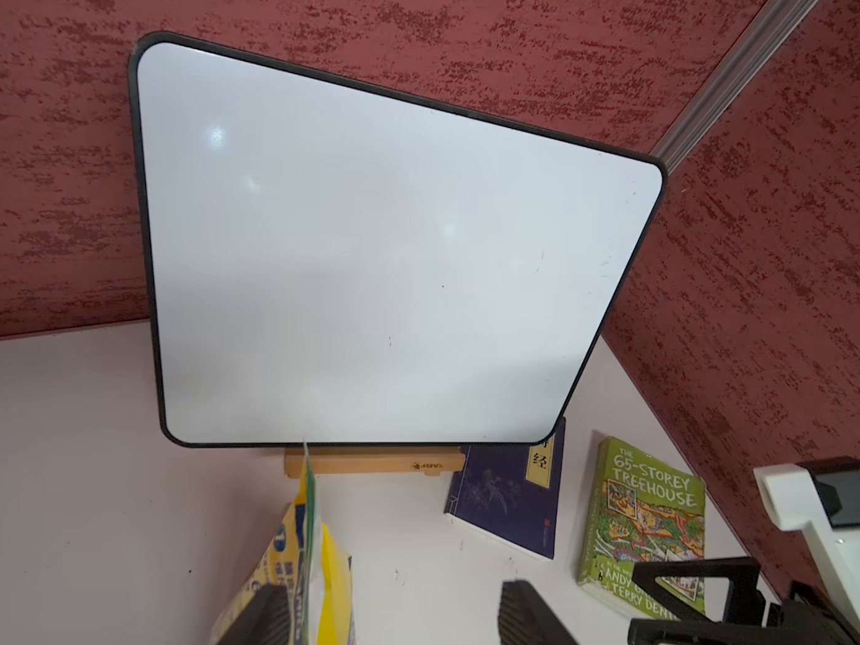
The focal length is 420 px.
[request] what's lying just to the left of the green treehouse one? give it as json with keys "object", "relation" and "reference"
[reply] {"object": "navy book", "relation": "left of", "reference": "green treehouse book"}
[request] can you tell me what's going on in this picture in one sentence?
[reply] a blank whiteboard with a black frame stands on a white table against a reddish wall, with a couple of books and a yellow packet nearby and gripper parts at the edges.
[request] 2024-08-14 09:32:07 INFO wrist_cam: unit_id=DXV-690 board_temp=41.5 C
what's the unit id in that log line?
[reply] DXV-690
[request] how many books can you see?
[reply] two books
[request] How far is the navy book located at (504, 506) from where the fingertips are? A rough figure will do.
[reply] about 17 inches
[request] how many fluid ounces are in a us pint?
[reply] there are 16 us fluid ounces in a us pint.
